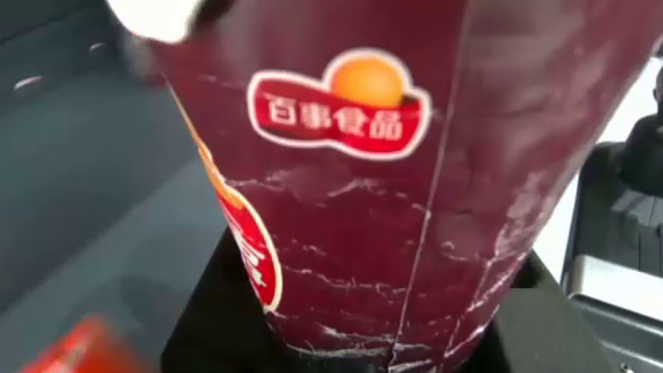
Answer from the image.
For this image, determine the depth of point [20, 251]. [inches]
11.6 in.
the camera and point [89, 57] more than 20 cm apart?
Yes.
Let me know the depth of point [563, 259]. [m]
0.466 m.
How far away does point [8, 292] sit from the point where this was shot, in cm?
27.6 cm.
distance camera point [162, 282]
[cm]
29.3 cm.
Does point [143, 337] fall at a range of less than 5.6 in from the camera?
No.
